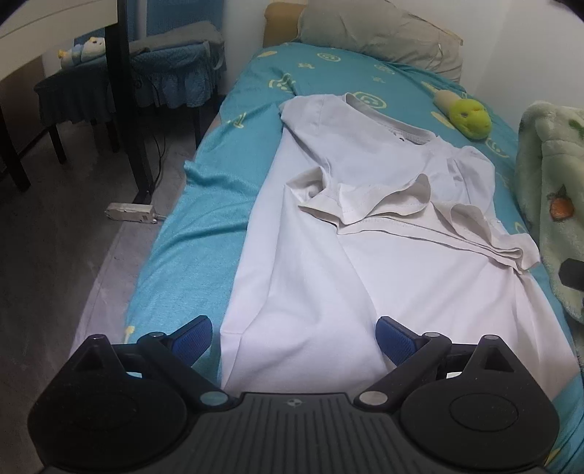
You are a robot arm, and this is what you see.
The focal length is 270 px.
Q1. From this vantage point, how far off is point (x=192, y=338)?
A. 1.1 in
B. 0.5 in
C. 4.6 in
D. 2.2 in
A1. C. 4.6 in

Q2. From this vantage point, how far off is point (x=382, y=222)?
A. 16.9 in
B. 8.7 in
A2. B. 8.7 in

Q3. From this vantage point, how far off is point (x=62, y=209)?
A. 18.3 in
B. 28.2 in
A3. B. 28.2 in

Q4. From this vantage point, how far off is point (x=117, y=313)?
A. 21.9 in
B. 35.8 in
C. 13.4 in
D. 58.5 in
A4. A. 21.9 in

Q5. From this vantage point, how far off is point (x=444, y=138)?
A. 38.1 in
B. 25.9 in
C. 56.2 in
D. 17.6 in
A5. D. 17.6 in

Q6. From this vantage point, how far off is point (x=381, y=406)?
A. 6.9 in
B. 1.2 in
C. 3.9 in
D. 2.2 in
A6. D. 2.2 in

